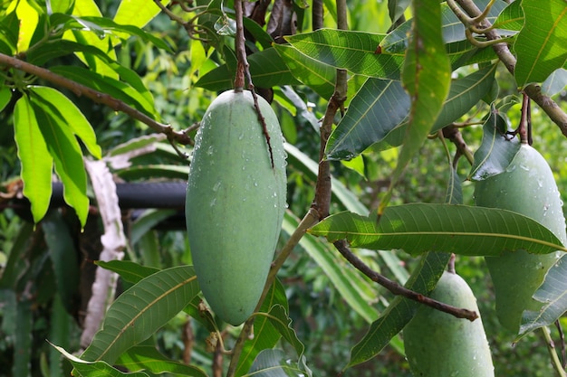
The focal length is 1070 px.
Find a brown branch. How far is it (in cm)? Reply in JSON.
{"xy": [400, 288], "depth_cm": 83.4}
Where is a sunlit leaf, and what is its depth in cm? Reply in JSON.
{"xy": [62, 153], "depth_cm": 112.6}
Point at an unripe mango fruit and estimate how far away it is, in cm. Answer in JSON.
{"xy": [235, 202], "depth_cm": 68.2}
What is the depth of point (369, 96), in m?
0.77
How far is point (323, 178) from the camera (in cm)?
80.6
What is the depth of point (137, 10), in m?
1.09
